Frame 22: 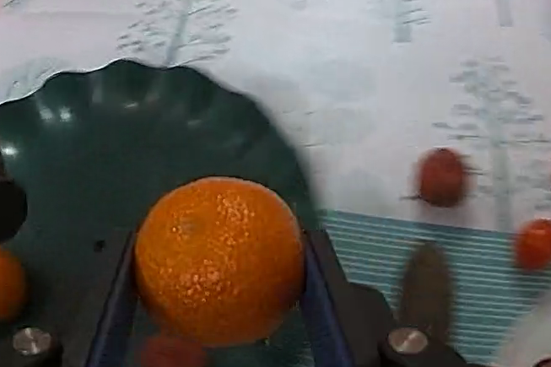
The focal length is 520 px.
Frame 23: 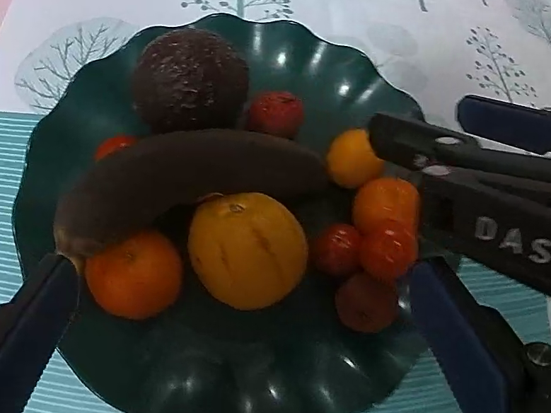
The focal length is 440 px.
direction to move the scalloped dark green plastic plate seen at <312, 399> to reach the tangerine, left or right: left
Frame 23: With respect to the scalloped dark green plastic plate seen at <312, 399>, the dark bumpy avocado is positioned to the left in the frame.
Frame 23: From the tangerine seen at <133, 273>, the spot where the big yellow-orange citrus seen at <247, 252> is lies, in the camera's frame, 4.8 centimeters to the right, 1.2 centimeters up and 0.7 centimeters back.
